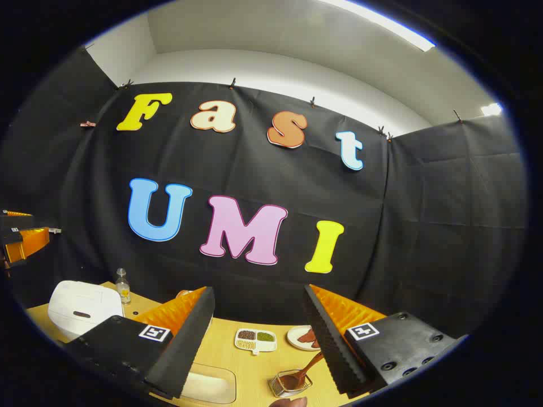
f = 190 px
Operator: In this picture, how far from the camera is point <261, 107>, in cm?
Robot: 88 centimeters
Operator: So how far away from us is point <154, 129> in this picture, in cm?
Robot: 73 centimeters
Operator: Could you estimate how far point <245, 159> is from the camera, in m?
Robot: 0.83 meters
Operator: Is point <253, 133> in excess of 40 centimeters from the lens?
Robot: yep
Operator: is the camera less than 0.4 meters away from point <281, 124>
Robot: nope
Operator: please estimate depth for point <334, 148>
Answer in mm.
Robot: 949 millimeters
